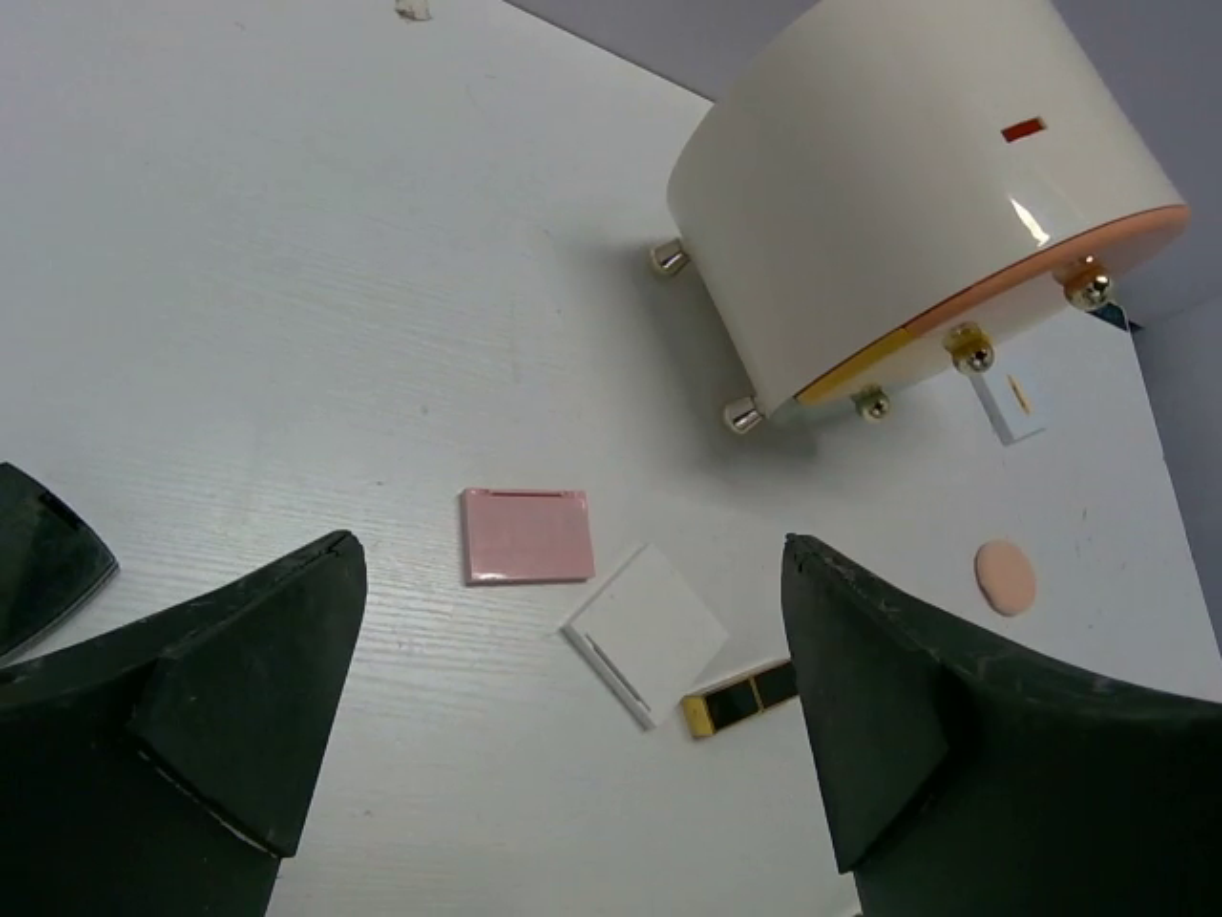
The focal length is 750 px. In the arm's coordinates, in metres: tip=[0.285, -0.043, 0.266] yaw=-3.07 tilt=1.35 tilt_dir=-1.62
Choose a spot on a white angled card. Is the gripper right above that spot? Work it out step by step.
White angled card: at (646, 631)
Going straight down, the gripper lands at: (339, 698)
Offset right in the image ≈ 0.162 m
Offset up in the image ≈ 0.048 m
Image right, in the arm's axes = (cos(yaw), sin(yaw)) = (cos(-3.07), sin(-3.07)) = (-0.997, -0.072)
Image up, in the arm's axes = (-sin(yaw), cos(yaw)) = (0.072, -0.997)
Move = offset right × image right + offset up × image up = 0.162 × (-0.997, -0.072) + 0.048 × (0.072, -0.997) = (-0.158, -0.060) m
New position = tip + move = (0.285, -0.043) + (-0.158, -0.060) = (0.127, -0.103) m
Distance to move = √((-0.158)² + (-0.060)²) = 0.169 m
Lined up (within 0.02 m)? 0.169 ≥ 0.02, so no
